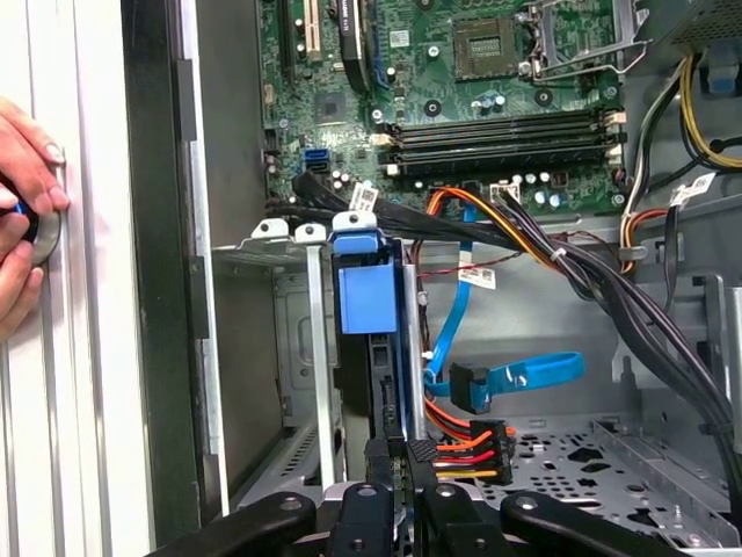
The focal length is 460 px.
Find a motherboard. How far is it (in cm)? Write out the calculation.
Location: (402, 98)
Endpoints: (263, 107), (619, 107)
Span in pixels = 619 - 263 = 356 px
Physical span ≈ 24.2 cm
Depth = focal length · physical span / span in pixels = 460 · 24.2 / 356 = 31.3 cm
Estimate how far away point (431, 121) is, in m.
0.319
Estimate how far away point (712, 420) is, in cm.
19.3
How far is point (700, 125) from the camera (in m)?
0.311
